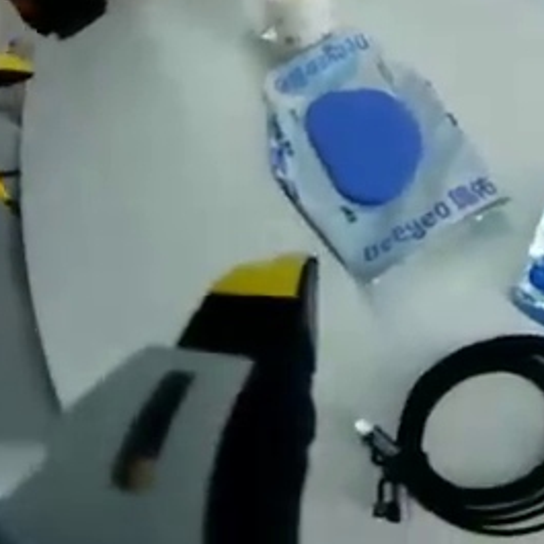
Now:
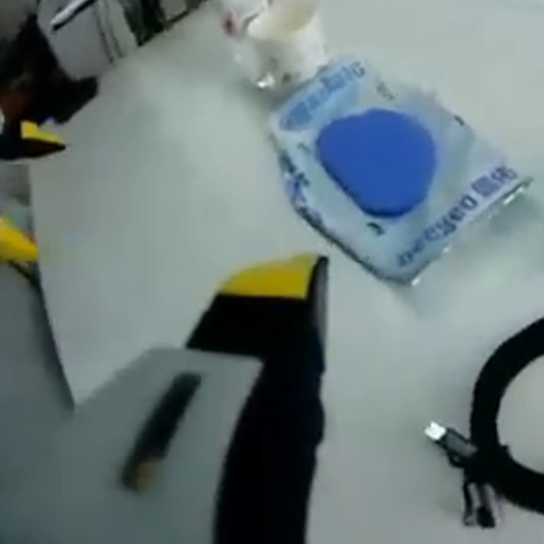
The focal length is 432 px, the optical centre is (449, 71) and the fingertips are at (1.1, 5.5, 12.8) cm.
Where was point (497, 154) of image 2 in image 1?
[482, 164]
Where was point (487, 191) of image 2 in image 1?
[463, 202]
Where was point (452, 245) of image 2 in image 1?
[418, 251]
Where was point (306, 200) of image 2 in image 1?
[287, 171]
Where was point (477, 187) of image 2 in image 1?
[454, 196]
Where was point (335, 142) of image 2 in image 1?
[325, 116]
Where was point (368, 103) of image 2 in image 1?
[365, 81]
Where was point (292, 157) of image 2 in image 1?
[281, 122]
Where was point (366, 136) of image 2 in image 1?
[357, 115]
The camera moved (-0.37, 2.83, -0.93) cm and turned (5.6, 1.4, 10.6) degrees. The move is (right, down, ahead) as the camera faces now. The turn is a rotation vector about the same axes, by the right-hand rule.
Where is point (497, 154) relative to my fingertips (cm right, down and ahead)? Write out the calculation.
In image 1: (482, 164)
Lens distortion: small
Without the rotation = (482, 164) rotated by (-5.6, -1.4, -10.6) degrees = (493, 202)
Disparity in y = 202 − 154 = 48 px
Pixels from centre = 202 − 71 = 131 px
Depth = (focal length × move down − pixels from centre × move ahead) ÷ disparity = (432 × 2.83 − 131 × (-0.93)) ÷ 48 = (1222.56 − (-121.83)) ÷ 48 = 1344.39 ÷ 48 = 28.0 cm
Right of the camera = (x − centre x) × depth ÷ focal length = (497 − 449) × 28.0 ÷ 432 = 3.1 cm
Down from the camera = (y − centre y) × depth ÷ focal length = (154 − 71) × 28.0 ÷ 432 = 5.4 cm
From the fingertips = (right, down, depth) − fingertips = (3.1, 5.4, 28.0) − (1.1, 5.5, 12.8) = (2.0, -0.1, 15.2) cm
Between the fingers? no
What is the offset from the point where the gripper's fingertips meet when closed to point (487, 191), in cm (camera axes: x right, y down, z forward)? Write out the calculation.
In image 1: (463, 202)
Lens distortion: small
Without the rotation = (463, 202) rotated by (-5.6, -1.4, -10.6) degrees = (481, 245)
Disparity in y = 245 − 191 = 54 px
Pixels from centre = 245 − 71 = 174 px
Depth = (focal length × move down − pixels from centre × move ahead) ÷ disparity = (432 × 2.83 − 174 × (-0.93)) ÷ 54 = (1222.56 − (-161.82)) ÷ 54 = 1384.38 ÷ 54 = 25.6 cm
Right of the camera ≈ 2.3 cm
Down from the camera ≈ 7.3 cm
From the fingertips = (right, down, depth) − fingertips = (2.3, 7.3, 25.6) − (1.1, 5.5, 12.8) = (1.2, 1.8, 12.8) cm
Between the fingers? no
